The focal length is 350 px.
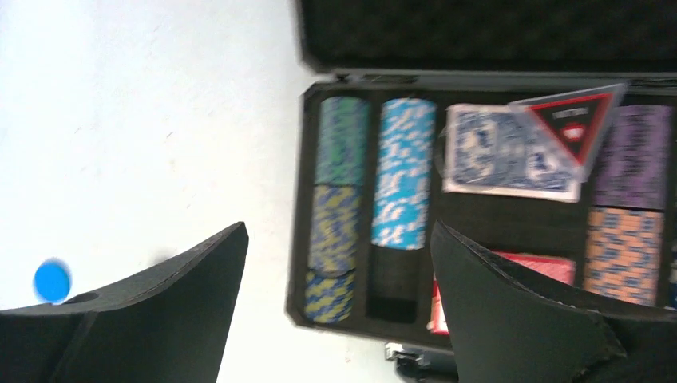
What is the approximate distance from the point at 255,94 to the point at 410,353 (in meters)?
0.29

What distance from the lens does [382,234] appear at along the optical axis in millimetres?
261

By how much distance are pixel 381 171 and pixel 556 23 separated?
160 mm

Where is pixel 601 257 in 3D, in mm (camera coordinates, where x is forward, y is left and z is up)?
(234, -179, -45)

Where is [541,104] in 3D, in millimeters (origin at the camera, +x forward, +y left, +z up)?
(236, -139, 61)

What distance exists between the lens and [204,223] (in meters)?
0.37

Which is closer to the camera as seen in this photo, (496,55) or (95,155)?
(496,55)

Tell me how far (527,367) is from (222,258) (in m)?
0.09

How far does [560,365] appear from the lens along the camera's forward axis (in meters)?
0.06

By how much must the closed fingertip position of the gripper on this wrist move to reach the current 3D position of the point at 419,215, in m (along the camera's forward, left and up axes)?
(0.110, -0.060, -0.001)

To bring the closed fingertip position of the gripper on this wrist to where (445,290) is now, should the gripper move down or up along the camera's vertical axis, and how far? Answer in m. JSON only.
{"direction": "down", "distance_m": 0.020}

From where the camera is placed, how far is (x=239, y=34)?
361 millimetres

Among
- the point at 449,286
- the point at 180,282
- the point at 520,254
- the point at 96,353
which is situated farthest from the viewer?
the point at 520,254

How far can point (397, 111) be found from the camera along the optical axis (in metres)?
0.26

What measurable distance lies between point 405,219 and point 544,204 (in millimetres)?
101

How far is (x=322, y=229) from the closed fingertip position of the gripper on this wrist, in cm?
12.4

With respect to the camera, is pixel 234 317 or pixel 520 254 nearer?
pixel 520 254

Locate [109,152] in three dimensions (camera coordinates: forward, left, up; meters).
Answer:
(0.397, 0.270, 0.046)

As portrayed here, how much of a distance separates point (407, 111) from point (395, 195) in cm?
6.3

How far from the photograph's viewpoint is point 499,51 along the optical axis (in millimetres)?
256

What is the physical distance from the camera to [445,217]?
265mm

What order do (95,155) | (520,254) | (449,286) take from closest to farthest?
(449,286) → (520,254) → (95,155)

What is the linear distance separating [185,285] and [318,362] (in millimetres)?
293

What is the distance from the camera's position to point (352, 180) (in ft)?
0.89

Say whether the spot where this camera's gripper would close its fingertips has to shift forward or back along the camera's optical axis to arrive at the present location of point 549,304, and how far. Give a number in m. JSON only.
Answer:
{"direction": "back", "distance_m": 0.083}

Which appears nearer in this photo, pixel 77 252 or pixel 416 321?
pixel 416 321

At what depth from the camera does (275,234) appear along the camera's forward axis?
0.35 m
